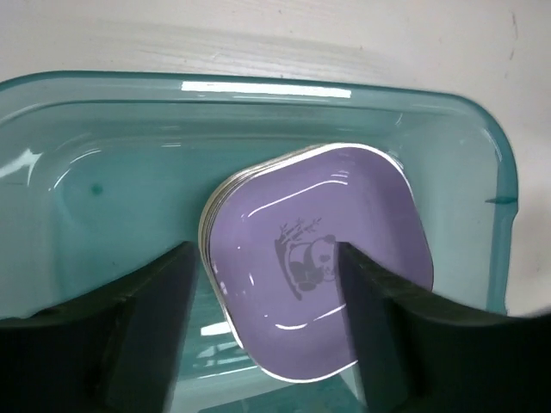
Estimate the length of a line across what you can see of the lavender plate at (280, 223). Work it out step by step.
True size ≈ 14.8 cm
Opposite edges: (221, 302), (420, 221)
Size in the image = √((420 - 221)² + (302 - 221)²) = 215 px
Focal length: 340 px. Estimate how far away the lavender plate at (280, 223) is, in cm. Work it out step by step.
Distance from the camera = focal length · true size / size in the image = 340 · 14.8 / 215 = 23.4 cm
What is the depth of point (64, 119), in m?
0.220
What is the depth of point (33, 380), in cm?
5.6
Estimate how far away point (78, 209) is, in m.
0.231
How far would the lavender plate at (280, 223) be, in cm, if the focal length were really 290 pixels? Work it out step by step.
Distance from the camera = focal length · true size / size in the image = 290 · 14.8 / 215 = 20.0 cm
